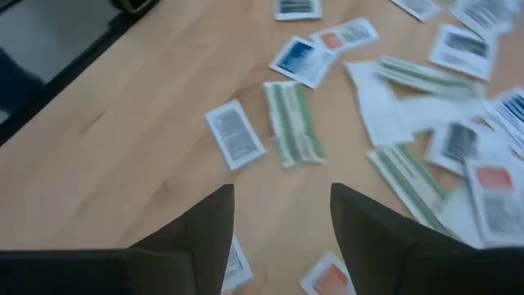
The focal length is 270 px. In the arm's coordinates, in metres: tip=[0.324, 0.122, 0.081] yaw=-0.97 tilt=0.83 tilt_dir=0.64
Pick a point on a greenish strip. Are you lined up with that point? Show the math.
Greenish strip: pixel (279, 93)
Going straight down, the gripper lands at: (279, 232)
Error right in the image ≈ 0.004 m
Error up in the image ≈ 0.119 m
Image right, in the arm's axes = (cos(yaw), sin(yaw)) = (cos(-0.97), sin(-0.97)) = (0.565, -0.825)
Image up, in the arm's axes = (-sin(yaw), cos(yaw)) = (0.825, 0.565)
Move = error right × image right + error up × image up = 0.004 × (0.565, -0.825) + 0.119 × (0.825, 0.565) = (0.100, 0.064) m
Goal = tip + move = (0.324, 0.122) + (0.100, 0.064) = (0.424, 0.186) m
Distance to move = √(0.100² + 0.064²) = 0.119 m
Lined up (within 0.02 m)? 0.119 ≥ 0.02, so no
